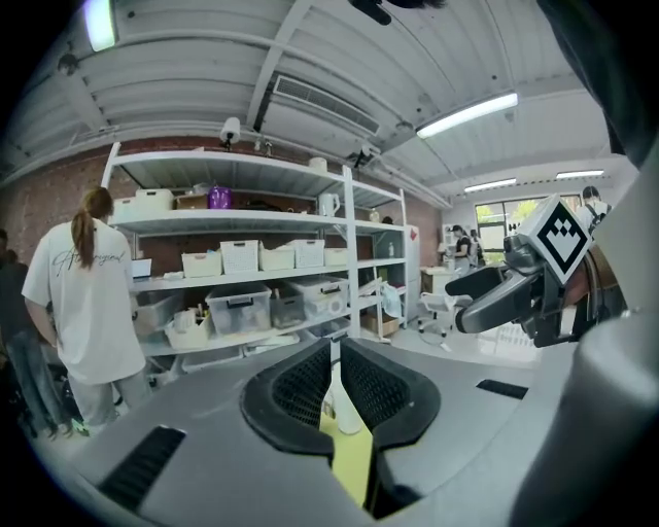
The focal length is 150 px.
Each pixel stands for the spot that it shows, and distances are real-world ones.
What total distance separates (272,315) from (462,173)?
459.2 cm

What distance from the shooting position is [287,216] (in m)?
1.123

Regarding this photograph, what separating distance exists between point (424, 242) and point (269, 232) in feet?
12.734

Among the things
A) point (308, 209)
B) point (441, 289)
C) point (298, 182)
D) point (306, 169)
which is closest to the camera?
point (306, 169)

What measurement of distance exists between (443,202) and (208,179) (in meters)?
5.397

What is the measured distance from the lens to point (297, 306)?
113.4 centimetres

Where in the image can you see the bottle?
(345,407)

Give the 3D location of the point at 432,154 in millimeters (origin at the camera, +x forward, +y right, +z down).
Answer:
(2393, 1890, -2083)

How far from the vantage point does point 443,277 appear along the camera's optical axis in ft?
7.799

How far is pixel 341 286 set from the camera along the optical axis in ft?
4.309

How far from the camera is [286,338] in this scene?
1.144 metres

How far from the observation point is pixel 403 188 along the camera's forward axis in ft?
10.506

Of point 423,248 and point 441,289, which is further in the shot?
point 423,248

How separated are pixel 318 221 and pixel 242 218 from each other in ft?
1.959

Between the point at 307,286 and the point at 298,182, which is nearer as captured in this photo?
the point at 307,286

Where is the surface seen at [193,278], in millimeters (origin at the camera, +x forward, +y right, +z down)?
(769, -883, 103)

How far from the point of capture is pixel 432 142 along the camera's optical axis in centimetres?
202.9

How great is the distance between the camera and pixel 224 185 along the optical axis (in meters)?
1.268
